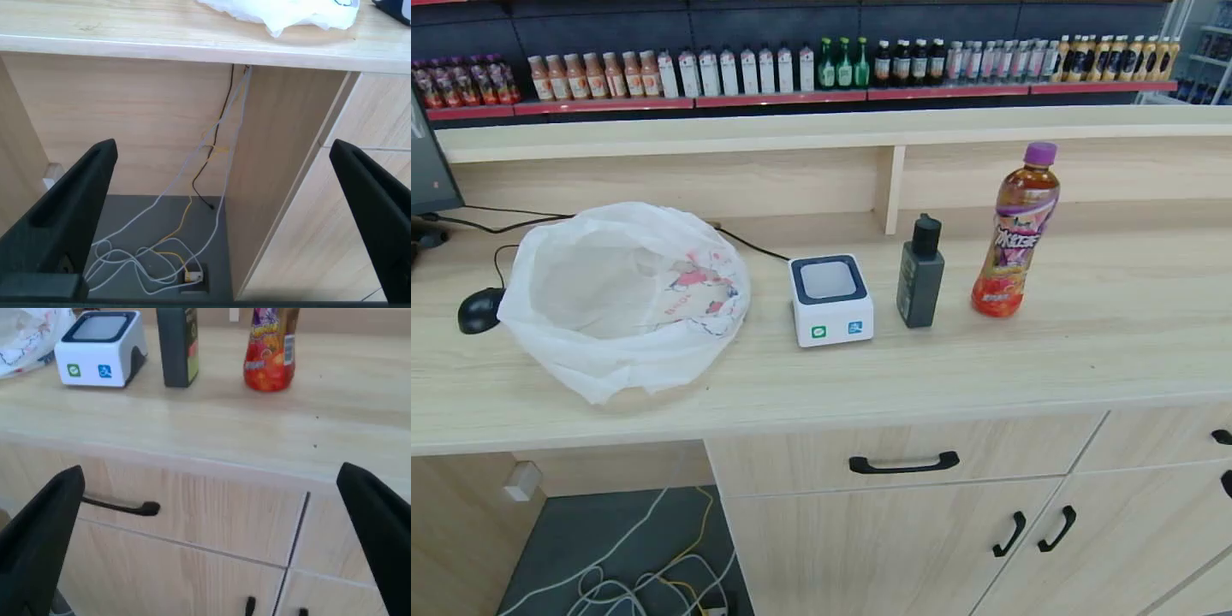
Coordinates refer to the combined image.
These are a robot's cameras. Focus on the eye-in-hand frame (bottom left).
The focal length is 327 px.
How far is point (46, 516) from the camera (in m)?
0.094
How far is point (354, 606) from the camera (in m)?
0.422
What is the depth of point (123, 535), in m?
0.483
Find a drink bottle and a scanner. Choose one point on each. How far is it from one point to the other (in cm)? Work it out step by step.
Drink bottle: pixel (271, 348), depth ≈ 37.5 cm
Scanner: pixel (101, 348), depth ≈ 42.0 cm
Offset across the image ≈ 20.9 cm
Depth offset = 42.0 - 37.5 = 4.5 cm
Distance = √(offset across the image² + depth offset²) = √(20.9² + 4.5²) = 21.4 cm
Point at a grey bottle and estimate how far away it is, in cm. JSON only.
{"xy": [178, 347], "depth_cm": 40.5}
